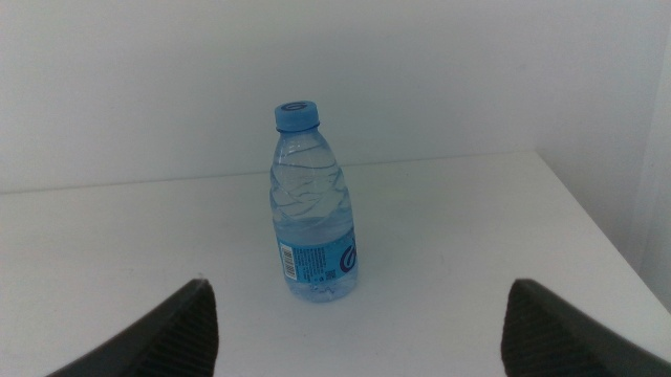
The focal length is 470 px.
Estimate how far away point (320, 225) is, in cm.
35.9
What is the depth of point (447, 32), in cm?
56.7
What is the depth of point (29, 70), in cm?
61.3
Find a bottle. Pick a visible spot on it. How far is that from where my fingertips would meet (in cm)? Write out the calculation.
Where the fingertips would meet: pixel (358, 318), depth ≈ 11.9 cm
Bottle: pixel (310, 205), depth ≈ 35.5 cm
Ahead = object depth - fingertip depth = 35.5 - 11.9 = 23.6 cm
Right of the fingertips ≈ -2.1 cm
Down from the fingertips ≈ -2.1 cm
Distance = sqrt(ahead^2 + right^2 + down^2) = sqrt(23.6^2 + (-2.1)^2 + (-2.1)^2) = 23.8 cm
